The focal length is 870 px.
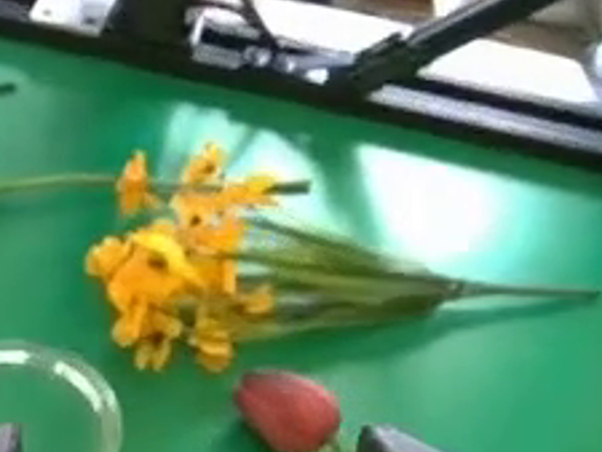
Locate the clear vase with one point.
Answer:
(14, 410)

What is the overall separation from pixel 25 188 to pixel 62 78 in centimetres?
13.8

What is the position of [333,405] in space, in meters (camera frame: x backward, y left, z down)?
(-0.370, -0.012, 0.075)

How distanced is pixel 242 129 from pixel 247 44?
103mm

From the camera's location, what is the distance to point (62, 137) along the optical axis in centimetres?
52.7

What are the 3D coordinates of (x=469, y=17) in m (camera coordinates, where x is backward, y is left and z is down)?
(-0.627, -0.104, -0.135)

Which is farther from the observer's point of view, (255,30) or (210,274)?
(255,30)

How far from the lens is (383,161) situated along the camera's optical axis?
24.01 inches

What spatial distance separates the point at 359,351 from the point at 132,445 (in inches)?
5.42

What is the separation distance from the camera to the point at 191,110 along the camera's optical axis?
59.4cm

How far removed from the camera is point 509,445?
16.84 inches

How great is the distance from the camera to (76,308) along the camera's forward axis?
0.411 m

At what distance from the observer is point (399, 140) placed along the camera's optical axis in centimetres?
64.0

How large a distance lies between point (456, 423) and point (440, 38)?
0.304 meters

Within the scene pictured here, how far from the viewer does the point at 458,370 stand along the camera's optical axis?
1.507 feet

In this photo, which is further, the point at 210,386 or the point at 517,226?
the point at 517,226

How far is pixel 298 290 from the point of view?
442mm
